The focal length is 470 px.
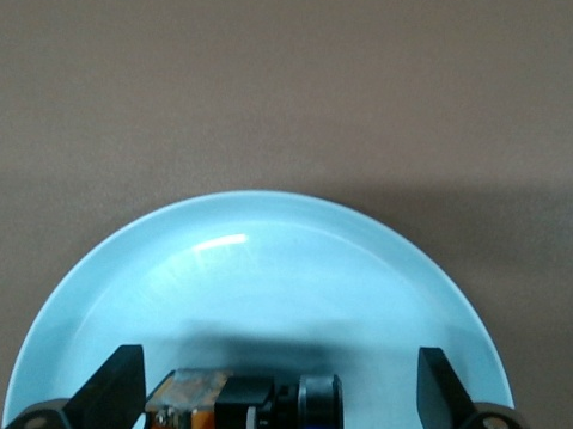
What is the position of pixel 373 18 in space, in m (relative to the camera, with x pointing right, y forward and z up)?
(0.035, 0.183, 0.079)

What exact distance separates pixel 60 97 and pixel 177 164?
2.26 inches

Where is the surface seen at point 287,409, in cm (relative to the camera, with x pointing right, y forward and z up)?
(0.1, 15.9, -6.6)

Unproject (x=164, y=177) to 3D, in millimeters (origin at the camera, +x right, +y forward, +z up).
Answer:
(-49, 190, 15)

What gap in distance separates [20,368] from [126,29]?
0.452 feet

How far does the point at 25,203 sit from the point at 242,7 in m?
0.120

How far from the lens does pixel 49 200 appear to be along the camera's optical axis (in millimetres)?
195

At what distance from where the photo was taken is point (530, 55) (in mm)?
177

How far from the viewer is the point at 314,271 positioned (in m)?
0.177

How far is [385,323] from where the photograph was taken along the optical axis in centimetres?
17.4

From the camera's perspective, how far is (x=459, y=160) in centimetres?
17.9

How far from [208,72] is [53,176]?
0.077 metres

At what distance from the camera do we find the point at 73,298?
178 mm

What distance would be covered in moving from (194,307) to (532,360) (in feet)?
0.437

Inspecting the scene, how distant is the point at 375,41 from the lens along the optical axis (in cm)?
18.3

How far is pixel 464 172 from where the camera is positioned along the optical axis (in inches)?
7.05

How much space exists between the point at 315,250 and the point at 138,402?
0.256 feet

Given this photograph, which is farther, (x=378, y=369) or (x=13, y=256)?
(x=13, y=256)

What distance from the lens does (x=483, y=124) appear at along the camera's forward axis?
178 millimetres
